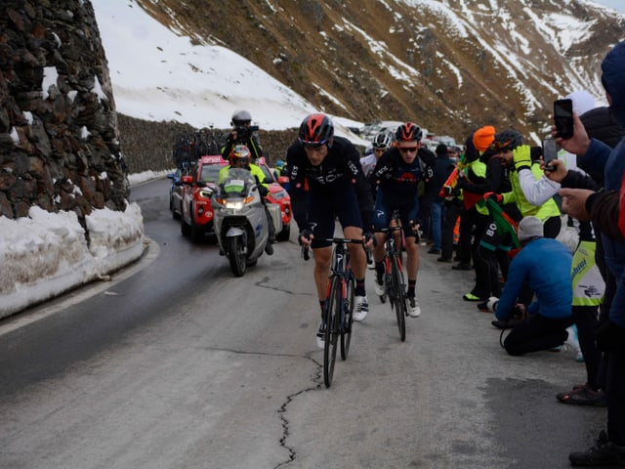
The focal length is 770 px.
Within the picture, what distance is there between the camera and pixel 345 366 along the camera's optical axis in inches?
262

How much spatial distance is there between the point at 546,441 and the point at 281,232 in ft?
38.1

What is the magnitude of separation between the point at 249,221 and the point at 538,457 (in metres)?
7.90

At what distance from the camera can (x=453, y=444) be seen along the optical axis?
4711 millimetres

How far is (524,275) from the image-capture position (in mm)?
7008

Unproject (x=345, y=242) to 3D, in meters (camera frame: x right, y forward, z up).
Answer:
(0.29, 6.75, -0.07)

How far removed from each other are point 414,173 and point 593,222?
4.77 meters

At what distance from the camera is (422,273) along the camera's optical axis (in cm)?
1252

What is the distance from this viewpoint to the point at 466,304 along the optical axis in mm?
9781

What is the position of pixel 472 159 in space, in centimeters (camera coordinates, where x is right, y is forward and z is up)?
(234, 1124, 109)

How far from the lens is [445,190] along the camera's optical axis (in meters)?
9.90

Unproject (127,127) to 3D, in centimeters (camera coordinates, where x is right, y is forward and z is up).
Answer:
(-923, 3828, 533)

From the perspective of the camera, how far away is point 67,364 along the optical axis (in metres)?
6.50

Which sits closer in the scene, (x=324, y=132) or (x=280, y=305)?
(x=324, y=132)

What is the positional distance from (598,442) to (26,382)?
4157 mm

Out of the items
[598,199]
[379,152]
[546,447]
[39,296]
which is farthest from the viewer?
[379,152]

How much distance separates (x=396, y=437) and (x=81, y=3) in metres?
10.9

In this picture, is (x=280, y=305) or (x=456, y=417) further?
(x=280, y=305)

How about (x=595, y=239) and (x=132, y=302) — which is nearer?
(x=595, y=239)

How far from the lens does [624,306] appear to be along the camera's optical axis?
382 centimetres

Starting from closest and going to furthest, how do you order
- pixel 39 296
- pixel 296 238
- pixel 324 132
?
pixel 324 132, pixel 39 296, pixel 296 238

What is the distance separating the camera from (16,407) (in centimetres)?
534

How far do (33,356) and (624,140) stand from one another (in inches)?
203
